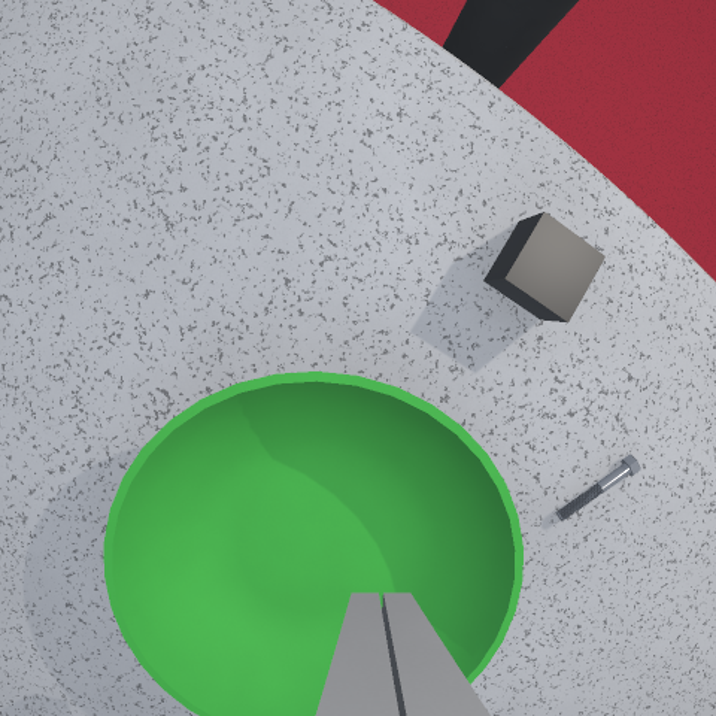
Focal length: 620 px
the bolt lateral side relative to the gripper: right
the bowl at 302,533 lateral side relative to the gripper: left
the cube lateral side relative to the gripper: right
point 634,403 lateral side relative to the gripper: right
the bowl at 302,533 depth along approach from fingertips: 8.7 cm
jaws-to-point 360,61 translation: left by 0.1 cm, up by 15.9 cm, forward by 8.9 cm
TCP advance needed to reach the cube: 6.6 cm
